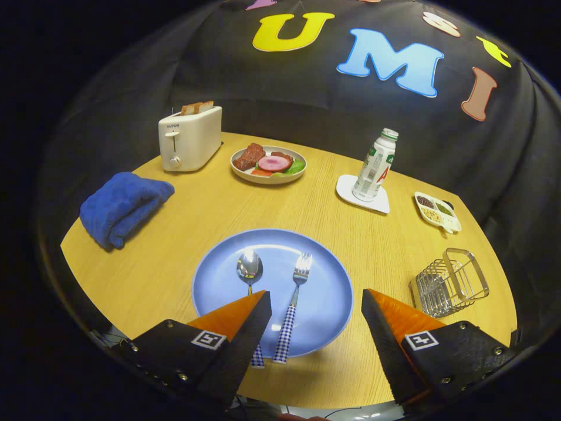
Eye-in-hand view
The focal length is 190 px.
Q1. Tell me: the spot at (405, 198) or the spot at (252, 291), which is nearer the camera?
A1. The spot at (252, 291).

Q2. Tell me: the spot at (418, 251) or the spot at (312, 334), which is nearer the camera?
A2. The spot at (312, 334).

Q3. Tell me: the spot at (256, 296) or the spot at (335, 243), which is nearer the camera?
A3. The spot at (256, 296).

